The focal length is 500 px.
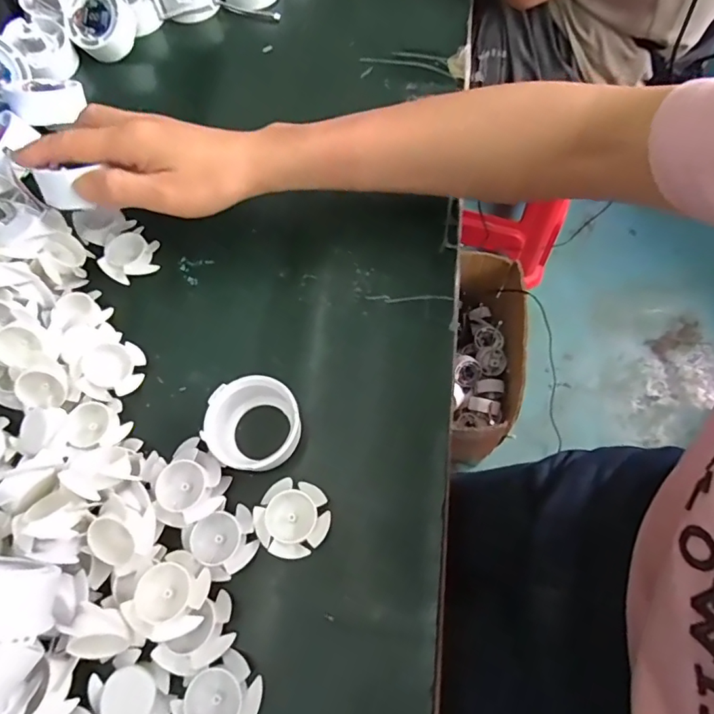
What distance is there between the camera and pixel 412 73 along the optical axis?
1.416 ft

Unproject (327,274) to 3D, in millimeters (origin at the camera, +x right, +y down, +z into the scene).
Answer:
(-21, -58, 350)

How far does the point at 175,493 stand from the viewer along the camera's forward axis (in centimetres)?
27.3

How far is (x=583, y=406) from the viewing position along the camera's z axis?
1.074 meters

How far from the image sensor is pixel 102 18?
42.6cm

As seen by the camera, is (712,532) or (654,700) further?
(654,700)

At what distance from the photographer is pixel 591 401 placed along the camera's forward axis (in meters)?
1.079

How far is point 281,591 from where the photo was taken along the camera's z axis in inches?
10.68

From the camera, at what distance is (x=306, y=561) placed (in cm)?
27.6

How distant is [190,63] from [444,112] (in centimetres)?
30.2

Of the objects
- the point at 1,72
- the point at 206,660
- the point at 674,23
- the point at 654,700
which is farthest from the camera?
the point at 674,23

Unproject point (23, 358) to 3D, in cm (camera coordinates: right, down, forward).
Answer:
(-20.7, 0.1, 30.8)

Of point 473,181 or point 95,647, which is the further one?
point 473,181

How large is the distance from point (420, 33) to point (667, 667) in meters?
0.503

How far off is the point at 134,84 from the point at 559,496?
1.818 feet

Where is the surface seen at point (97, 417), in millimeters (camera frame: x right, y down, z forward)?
(-163, 38, 311)

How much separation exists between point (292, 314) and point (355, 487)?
0.408 feet

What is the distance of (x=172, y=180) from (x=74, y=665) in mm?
266

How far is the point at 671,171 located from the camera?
254 mm

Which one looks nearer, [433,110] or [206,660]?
[206,660]

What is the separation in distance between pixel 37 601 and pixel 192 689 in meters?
0.086

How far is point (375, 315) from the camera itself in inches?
13.35

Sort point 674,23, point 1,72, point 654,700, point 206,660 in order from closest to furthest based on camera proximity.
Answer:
point 206,660, point 654,700, point 1,72, point 674,23
